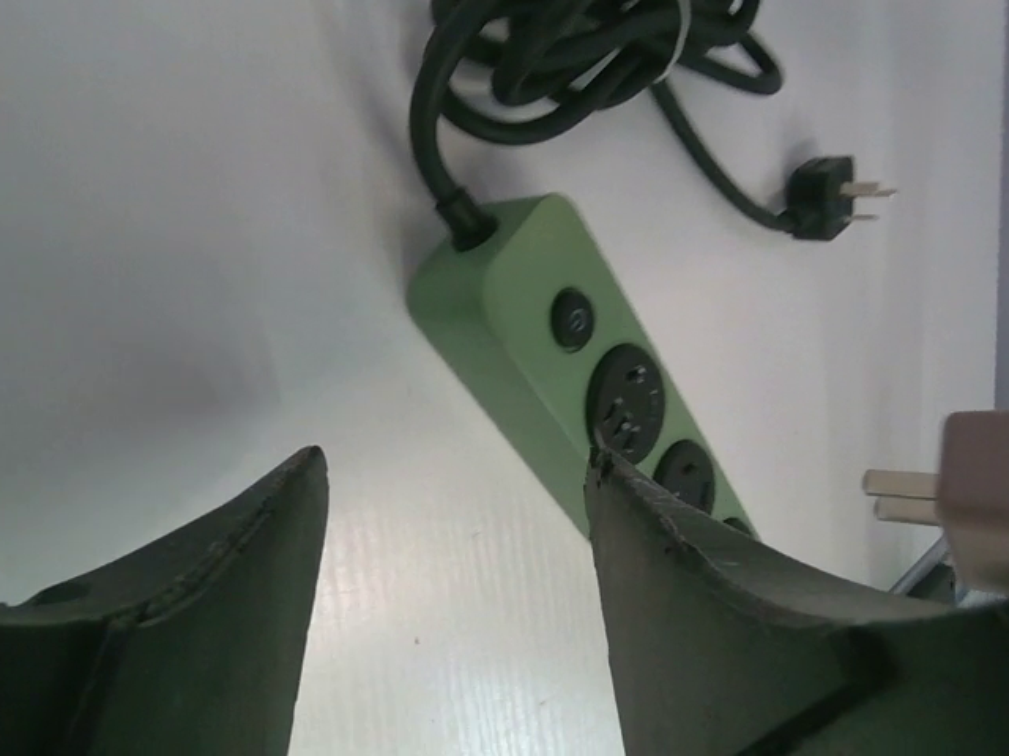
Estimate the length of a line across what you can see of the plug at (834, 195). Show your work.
True span ≈ 3.4 cm
Edge pixels: (817, 158), (848, 224)
Apparent span = √((848 - 817)² + (224 - 158)²) = 73 px
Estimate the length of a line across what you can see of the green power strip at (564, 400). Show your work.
True span ≈ 5.2 cm
Edge pixels: (505, 434), (653, 351)
Apparent span = √((653 - 505)² + (434 - 351)²) = 170 px
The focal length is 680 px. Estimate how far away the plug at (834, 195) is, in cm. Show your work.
Depth = focal length · true span / apparent span = 680 · 3.4 / 73 = 31.7 cm
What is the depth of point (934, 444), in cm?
49.2
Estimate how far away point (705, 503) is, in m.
0.232
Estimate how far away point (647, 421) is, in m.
0.208
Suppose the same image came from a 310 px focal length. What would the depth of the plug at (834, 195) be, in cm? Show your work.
Depth = focal length · true span / apparent span = 310 · 3.4 / 73 = 14.4 cm
